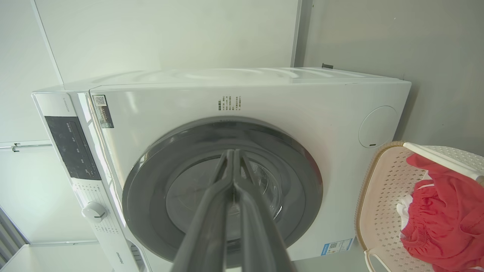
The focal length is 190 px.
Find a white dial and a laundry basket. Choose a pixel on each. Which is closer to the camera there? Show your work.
White dial: pixel (95, 212), depth ~ 49.8 cm
Laundry basket: pixel (392, 178), depth ~ 42.0 cm
Depths: 42.0 < 49.8
Closer: laundry basket
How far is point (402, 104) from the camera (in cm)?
43.4
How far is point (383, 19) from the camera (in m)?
0.499
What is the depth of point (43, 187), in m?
1.020
